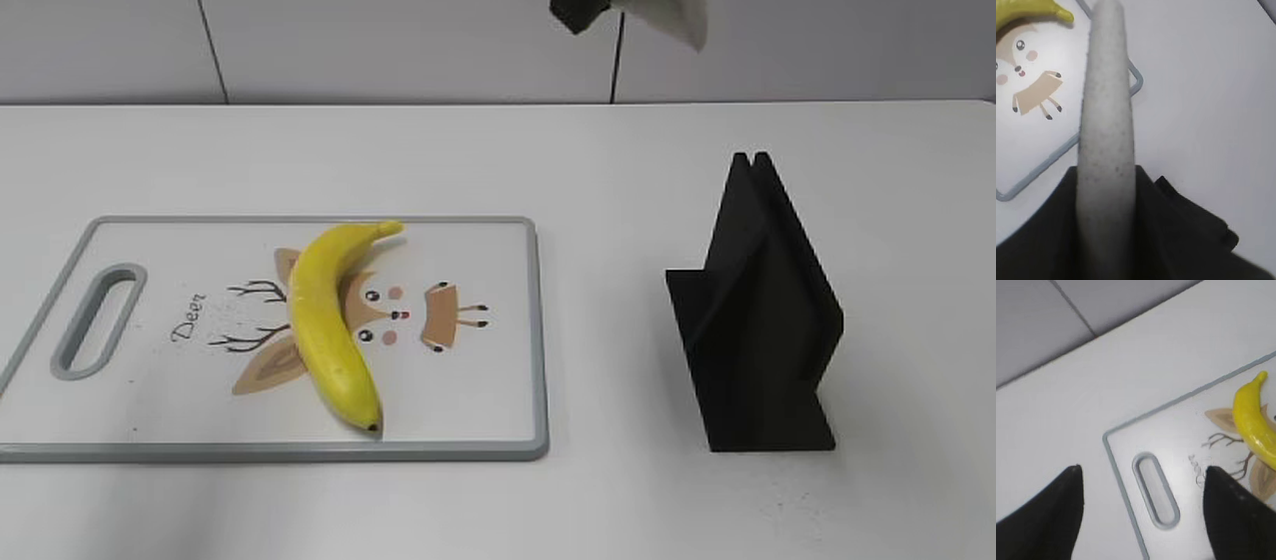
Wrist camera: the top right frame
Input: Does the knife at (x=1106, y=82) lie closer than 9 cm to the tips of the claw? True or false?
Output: True
